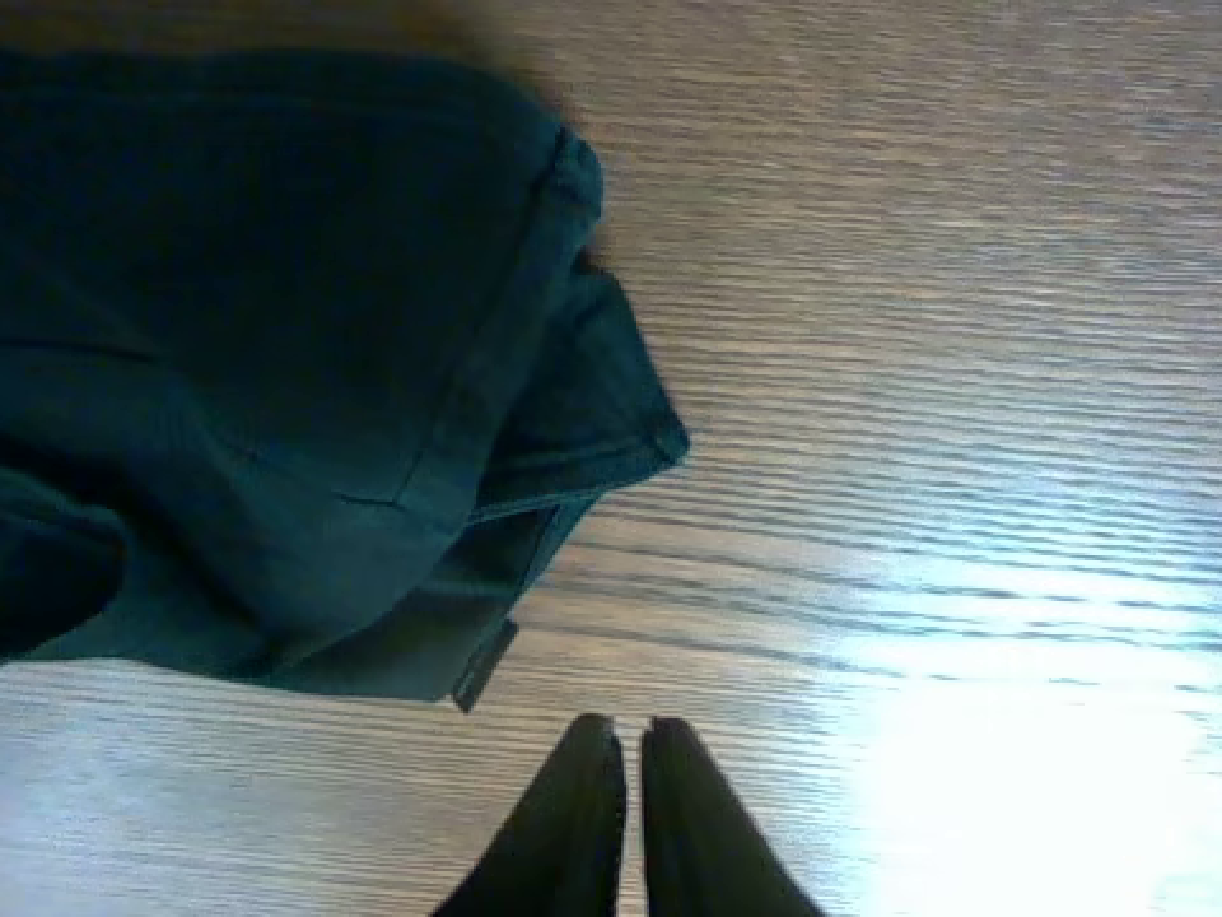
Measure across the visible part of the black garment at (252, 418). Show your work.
Actual span ≈ 12.8 cm
Edge pixels: (250, 682), (256, 55)
Apparent span = √((256 - 250)² + (682 - 55)²) = 627 px
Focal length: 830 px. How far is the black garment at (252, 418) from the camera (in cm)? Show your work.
Distance from the camera = focal length · actual span / apparent span = 830 · 12.8 / 627 = 16.9 cm
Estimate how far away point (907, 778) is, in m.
0.185
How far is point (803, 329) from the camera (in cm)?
15.7
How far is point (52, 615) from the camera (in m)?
0.180
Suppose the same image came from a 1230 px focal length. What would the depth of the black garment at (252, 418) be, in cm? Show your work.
Distance from the camera = focal length · actual span / apparent span = 1230 · 12.8 / 627 = 25.1 cm
